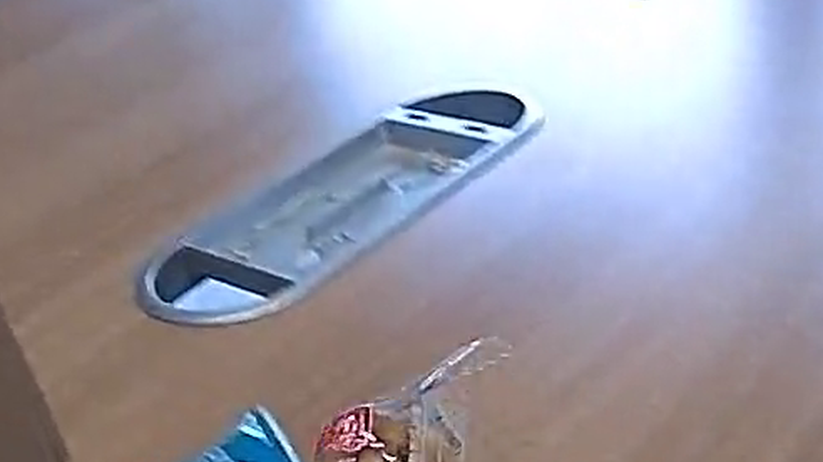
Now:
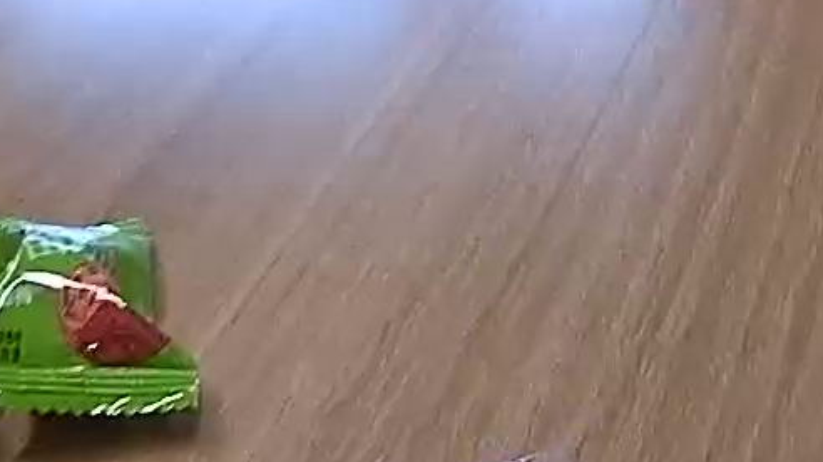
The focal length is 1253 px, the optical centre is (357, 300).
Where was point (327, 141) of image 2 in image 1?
out of view
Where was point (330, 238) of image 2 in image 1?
out of view
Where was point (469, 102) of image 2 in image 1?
out of view
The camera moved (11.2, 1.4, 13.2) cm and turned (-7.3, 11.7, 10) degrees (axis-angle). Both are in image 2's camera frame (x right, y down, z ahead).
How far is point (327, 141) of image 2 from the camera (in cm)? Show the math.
Same point in image 1: out of view, so can't triangulate
Estimated depth: about 27.6 cm
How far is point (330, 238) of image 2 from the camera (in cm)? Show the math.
Same point in image 1: out of view, so can't triangulate
Estimated depth: about 25.0 cm
